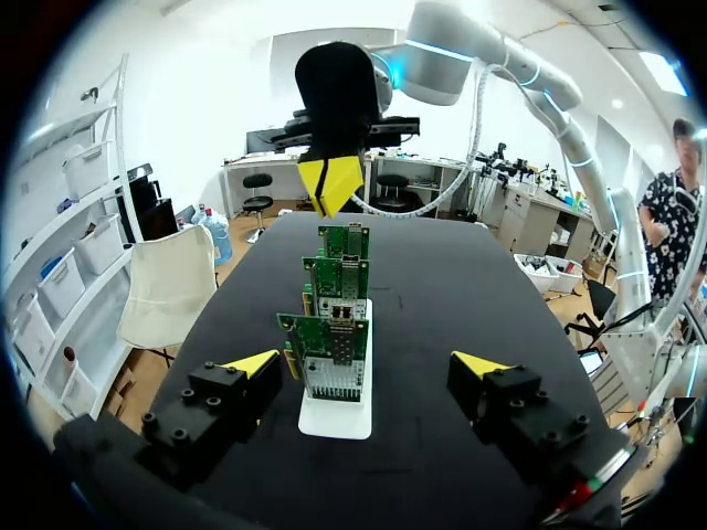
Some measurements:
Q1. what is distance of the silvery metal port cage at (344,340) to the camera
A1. 0.155 m

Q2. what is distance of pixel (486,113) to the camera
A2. 2.166 m

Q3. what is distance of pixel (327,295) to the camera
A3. 0.241 m

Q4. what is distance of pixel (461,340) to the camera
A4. 0.326 m

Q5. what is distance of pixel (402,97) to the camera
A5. 2.259 m

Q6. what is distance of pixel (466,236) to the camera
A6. 0.635 m

